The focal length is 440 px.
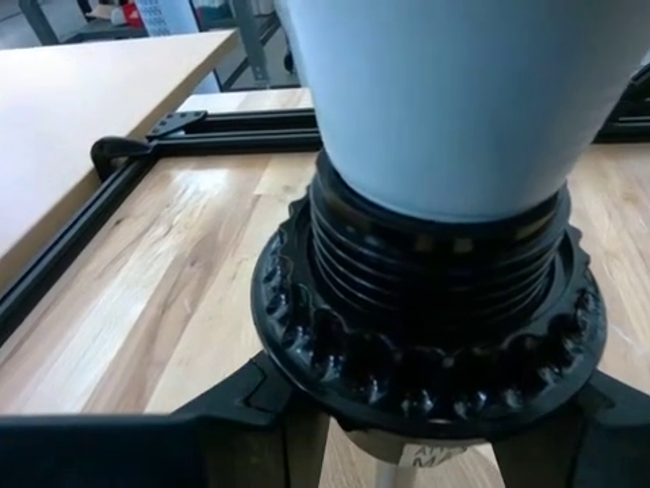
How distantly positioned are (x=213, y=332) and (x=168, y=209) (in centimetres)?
19.2

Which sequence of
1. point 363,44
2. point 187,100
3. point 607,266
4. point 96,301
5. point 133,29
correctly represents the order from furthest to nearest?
point 133,29 > point 187,100 > point 96,301 > point 607,266 > point 363,44

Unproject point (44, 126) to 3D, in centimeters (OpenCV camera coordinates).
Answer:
(-41.9, -17.5, 69.0)

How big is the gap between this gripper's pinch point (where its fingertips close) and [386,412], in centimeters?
4.5

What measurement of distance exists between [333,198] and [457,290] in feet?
0.07

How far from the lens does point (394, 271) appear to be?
6.1 centimetres

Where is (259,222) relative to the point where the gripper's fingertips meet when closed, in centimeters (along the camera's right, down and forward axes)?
(-8.3, -4.1, 33.0)

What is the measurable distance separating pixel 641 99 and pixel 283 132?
383 millimetres

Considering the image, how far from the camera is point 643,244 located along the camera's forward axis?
33.2 cm

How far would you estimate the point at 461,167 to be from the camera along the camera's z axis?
5.2 cm

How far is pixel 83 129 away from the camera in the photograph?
2.159 ft

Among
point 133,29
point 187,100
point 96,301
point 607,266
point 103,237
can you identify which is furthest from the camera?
point 133,29

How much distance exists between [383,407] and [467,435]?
1.3 centimetres

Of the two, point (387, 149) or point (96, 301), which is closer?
point (387, 149)

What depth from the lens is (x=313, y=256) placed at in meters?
0.07

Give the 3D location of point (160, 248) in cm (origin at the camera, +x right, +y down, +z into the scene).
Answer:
(-15.6, 0.5, 43.4)

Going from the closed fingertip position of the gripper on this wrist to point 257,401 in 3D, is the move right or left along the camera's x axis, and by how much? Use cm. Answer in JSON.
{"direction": "left", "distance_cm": 2.9}

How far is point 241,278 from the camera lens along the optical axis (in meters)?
0.38

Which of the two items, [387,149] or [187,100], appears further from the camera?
[187,100]

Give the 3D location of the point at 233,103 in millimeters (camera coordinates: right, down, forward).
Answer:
(-129, -201, 642)

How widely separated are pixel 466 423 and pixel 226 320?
1.004ft

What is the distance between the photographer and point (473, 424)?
62mm

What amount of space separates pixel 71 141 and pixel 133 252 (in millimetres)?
297

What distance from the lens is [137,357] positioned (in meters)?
0.34

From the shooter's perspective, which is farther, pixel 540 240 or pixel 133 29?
pixel 133 29

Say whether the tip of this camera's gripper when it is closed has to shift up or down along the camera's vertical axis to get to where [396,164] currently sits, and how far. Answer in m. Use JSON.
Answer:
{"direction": "up", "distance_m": 0.030}

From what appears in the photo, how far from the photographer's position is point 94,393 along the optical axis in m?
0.32
